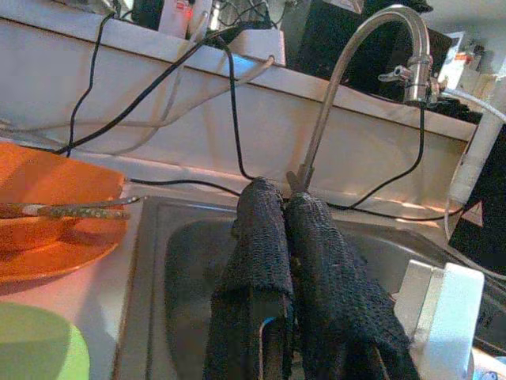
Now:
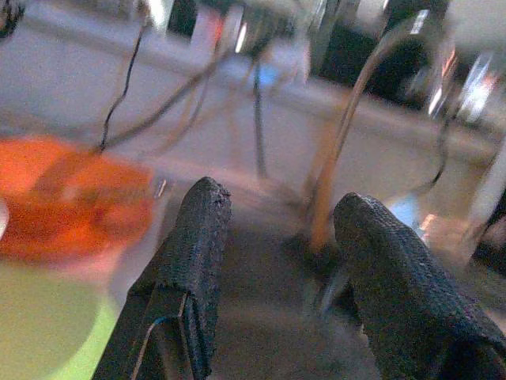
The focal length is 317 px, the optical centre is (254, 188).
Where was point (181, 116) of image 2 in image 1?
[153, 111]
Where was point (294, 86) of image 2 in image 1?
[272, 73]
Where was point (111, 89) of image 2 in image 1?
[73, 84]
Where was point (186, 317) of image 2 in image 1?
on the gripper
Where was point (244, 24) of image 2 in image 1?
[216, 7]
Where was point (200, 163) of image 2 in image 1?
[177, 159]
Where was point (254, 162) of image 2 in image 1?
[233, 155]
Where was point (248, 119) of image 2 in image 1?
[225, 110]
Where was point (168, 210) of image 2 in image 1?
[145, 214]
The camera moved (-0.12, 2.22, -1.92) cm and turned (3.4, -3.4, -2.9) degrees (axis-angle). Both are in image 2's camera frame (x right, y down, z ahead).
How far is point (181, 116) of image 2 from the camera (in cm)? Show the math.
Same point in image 1: (153, 111)
Lens distortion: small
Without the rotation = (153, 111) rotated by (-3.4, 3.4, 2.9) degrees = (178, 127)
Shift in y = 127 - 116 = 11 px
Pixels from centre = 127 - 188 = -61 px
Depth = (focal length * move down - pixels from centre * move ahead) / shift = (317 * 2.22 - (-61) * (-1.92)) / 11 = (703.74 - 117.12) / 11 = 586.62 / 11 = 53.3 cm
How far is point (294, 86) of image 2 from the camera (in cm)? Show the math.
Same point in image 1: (272, 73)
Lens distortion: small
Without the rotation = (272, 73) rotated by (-3.4, 3.4, 2.9) degrees = (296, 95)
Shift in y = 95 - 86 = 9 px, too small to triangulate
Estimated depth ≈ 53.9 cm
